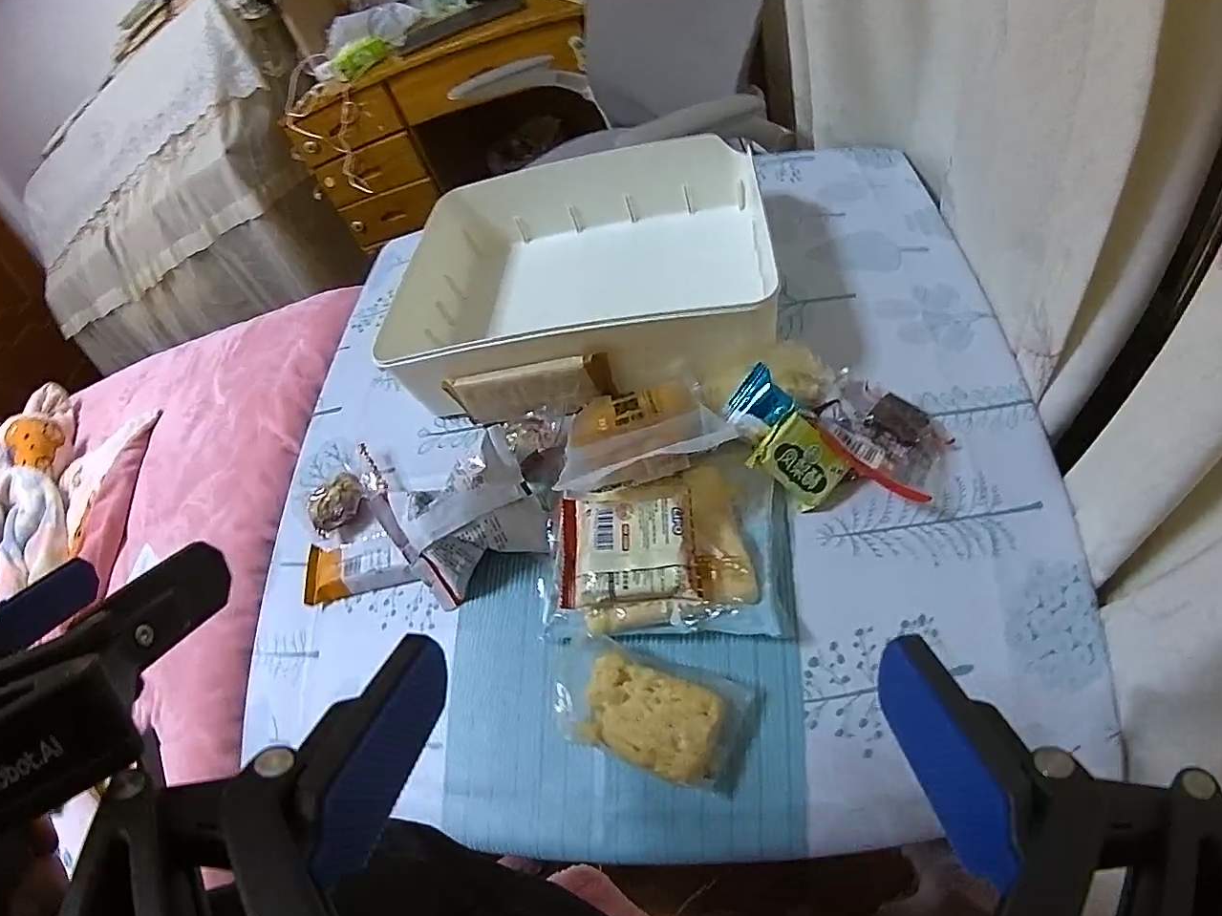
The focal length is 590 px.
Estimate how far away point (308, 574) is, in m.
0.41
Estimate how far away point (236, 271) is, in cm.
131.2
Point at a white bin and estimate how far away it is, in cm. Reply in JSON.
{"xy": [631, 252], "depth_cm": 52.8}
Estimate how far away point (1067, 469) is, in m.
0.34
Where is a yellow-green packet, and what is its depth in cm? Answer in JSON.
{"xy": [795, 455], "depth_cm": 34.5}
